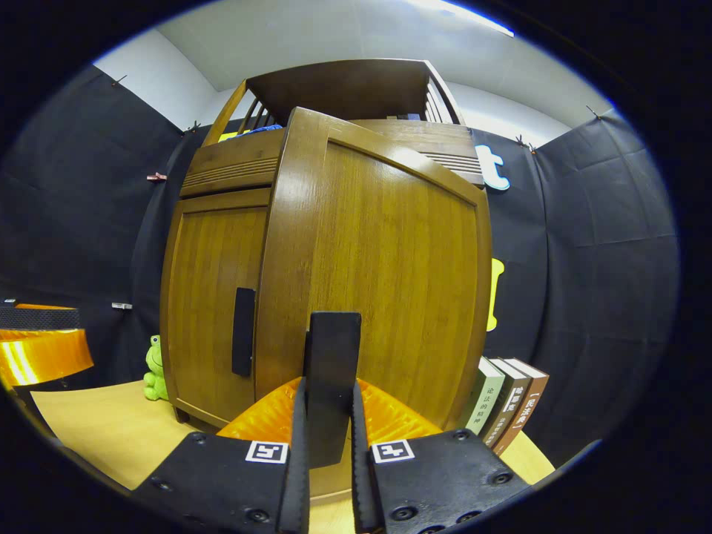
The camera is separated from the spot at pixel [126, 285] by 619 mm.
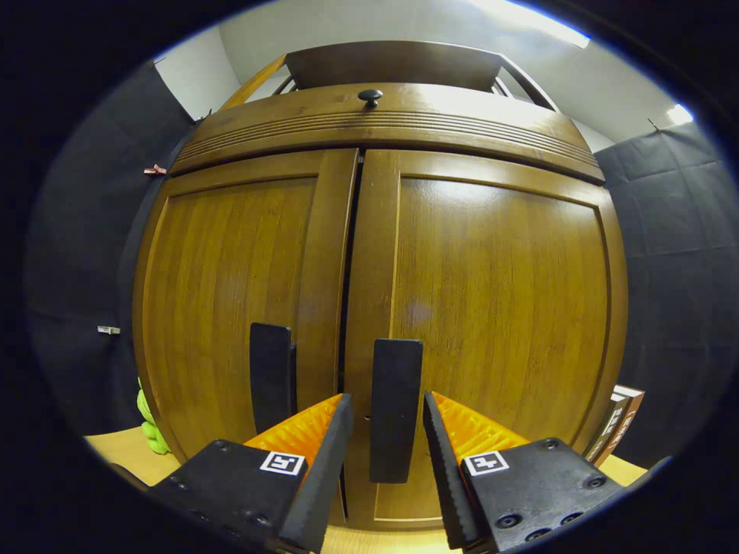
The camera is separated from the spot at pixel [526, 333] by 157 mm.
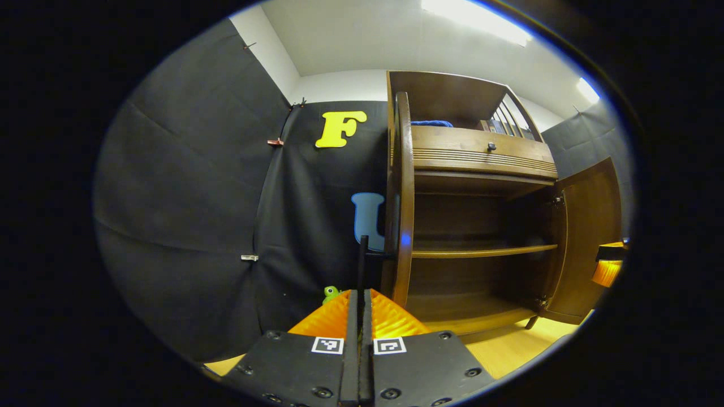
The camera is separated from the spot at pixel [266, 276] by 804 mm.
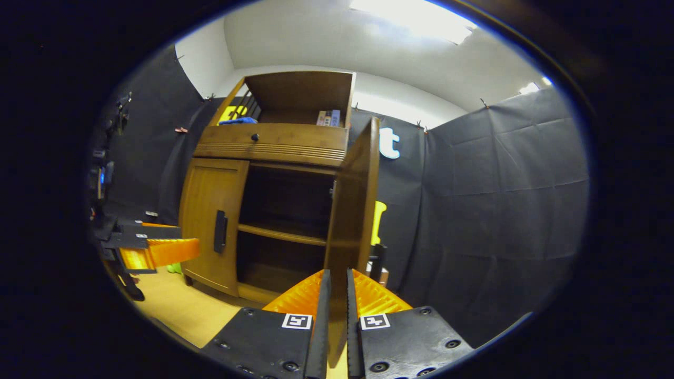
The camera is separated from the spot at pixel [409, 209] by 989 mm.
